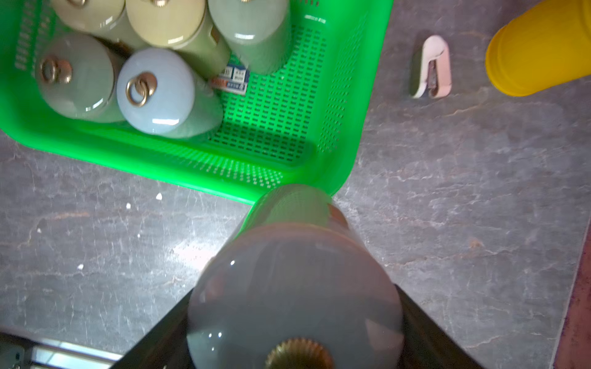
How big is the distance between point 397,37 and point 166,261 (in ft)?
1.45

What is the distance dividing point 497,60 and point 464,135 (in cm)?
9.1

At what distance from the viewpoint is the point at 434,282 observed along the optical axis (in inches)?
11.64

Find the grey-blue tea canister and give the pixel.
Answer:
(294, 287)

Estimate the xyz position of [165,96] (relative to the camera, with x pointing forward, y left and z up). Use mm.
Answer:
(206, 125, 79)

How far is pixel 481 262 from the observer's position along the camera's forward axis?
11.51 inches

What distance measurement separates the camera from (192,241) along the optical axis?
0.997 feet

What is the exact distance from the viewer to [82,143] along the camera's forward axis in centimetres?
21.2

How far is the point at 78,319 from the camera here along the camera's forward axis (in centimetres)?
31.4

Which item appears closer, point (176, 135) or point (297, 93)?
point (176, 135)

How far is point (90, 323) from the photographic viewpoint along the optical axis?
0.31 meters

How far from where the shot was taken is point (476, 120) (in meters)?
0.28

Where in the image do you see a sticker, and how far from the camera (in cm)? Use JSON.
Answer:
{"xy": [233, 78], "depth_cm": 29.1}

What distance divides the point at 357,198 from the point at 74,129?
353mm

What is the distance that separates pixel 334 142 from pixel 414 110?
15.2 cm

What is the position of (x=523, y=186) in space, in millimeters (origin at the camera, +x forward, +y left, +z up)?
(286, -320, -7)

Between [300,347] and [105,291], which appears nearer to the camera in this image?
[300,347]

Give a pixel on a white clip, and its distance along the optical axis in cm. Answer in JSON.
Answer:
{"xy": [432, 67], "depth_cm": 26.3}

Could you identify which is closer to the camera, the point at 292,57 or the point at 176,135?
the point at 176,135

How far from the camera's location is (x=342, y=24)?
0.26 metres
